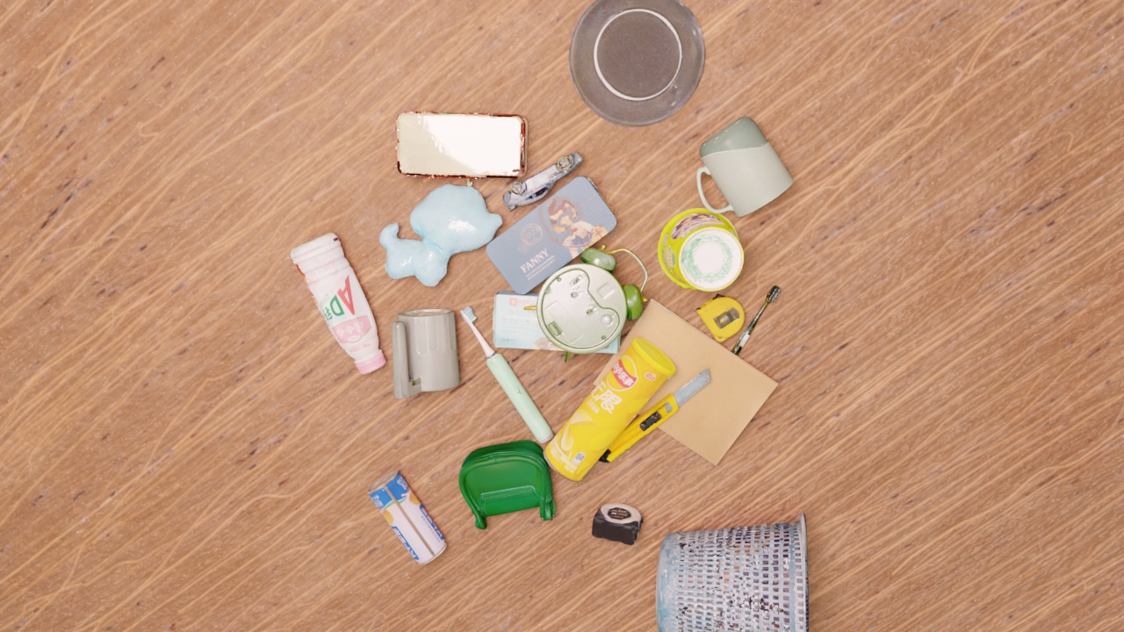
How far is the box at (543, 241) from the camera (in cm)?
108.4
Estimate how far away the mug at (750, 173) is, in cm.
104.5
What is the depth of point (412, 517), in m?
1.149
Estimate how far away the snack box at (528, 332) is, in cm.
110.9
